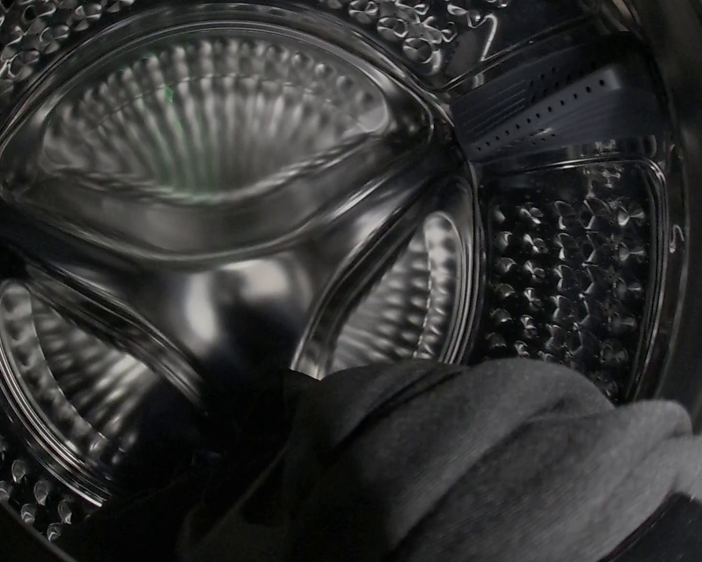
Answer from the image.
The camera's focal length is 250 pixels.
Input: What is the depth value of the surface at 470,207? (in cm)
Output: 26.6 centimetres
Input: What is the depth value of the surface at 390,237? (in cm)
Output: 20.3 centimetres
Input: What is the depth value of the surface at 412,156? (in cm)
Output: 21.4 centimetres
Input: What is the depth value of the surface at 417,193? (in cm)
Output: 22.0 centimetres
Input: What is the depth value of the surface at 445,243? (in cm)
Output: 25.8 centimetres
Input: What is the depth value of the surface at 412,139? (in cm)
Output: 21.7 centimetres
